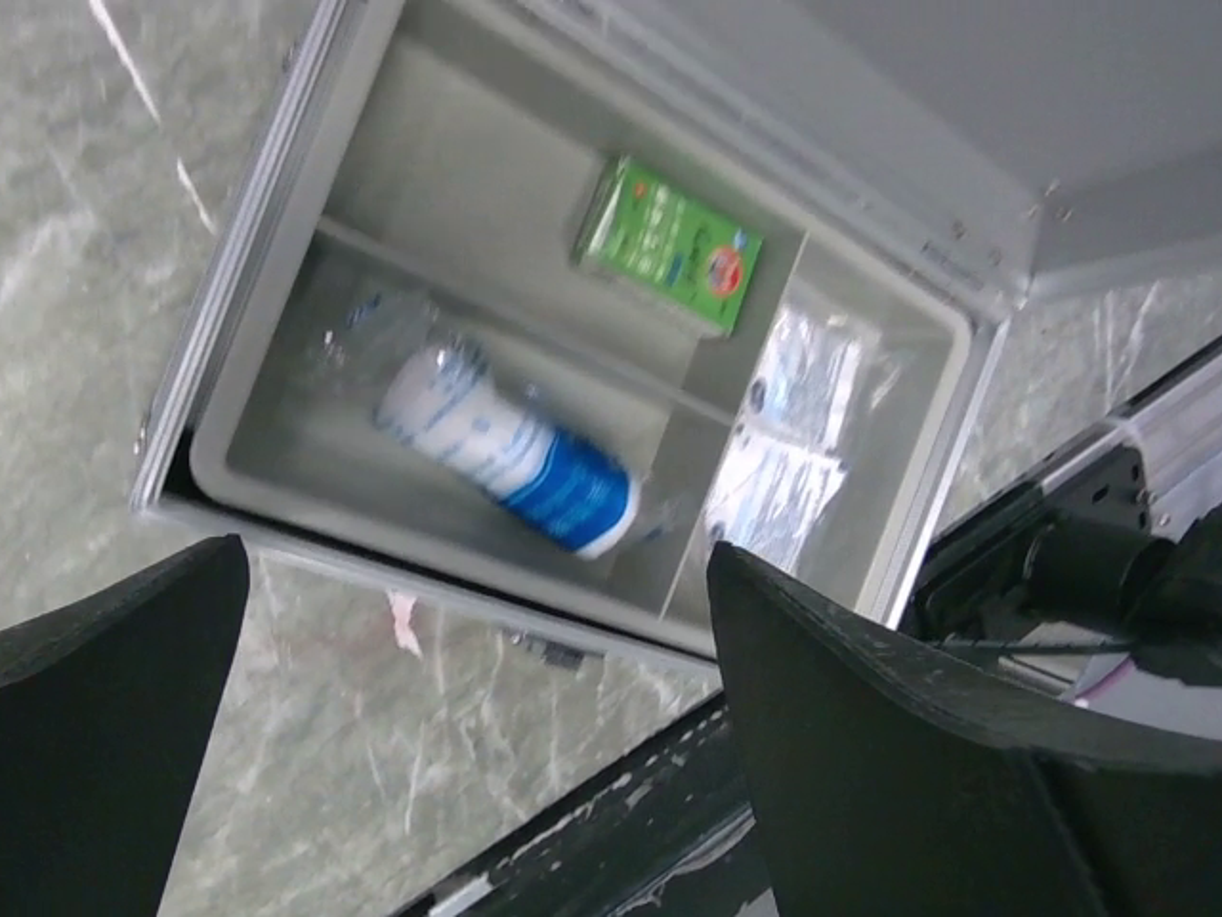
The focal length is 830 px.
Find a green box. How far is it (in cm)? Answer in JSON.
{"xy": [667, 245], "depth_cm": 25.6}
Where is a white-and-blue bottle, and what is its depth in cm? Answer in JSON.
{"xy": [503, 446], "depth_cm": 23.0}
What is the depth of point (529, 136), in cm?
25.3
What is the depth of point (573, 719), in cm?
38.8
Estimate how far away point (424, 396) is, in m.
0.22
